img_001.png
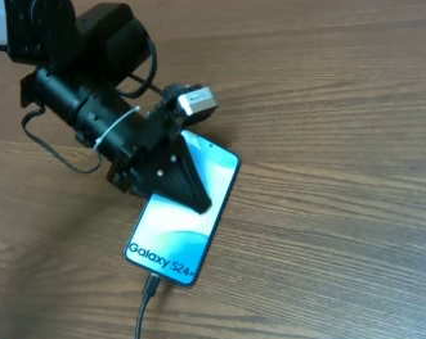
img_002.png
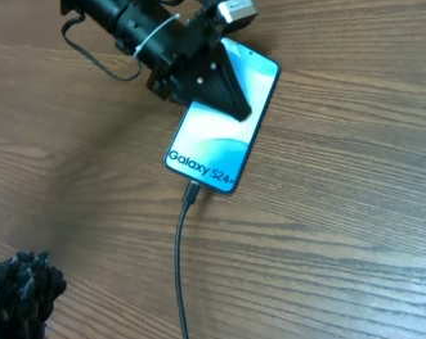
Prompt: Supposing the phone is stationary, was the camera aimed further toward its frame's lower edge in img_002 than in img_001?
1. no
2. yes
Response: 2

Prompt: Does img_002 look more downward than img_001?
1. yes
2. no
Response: 1

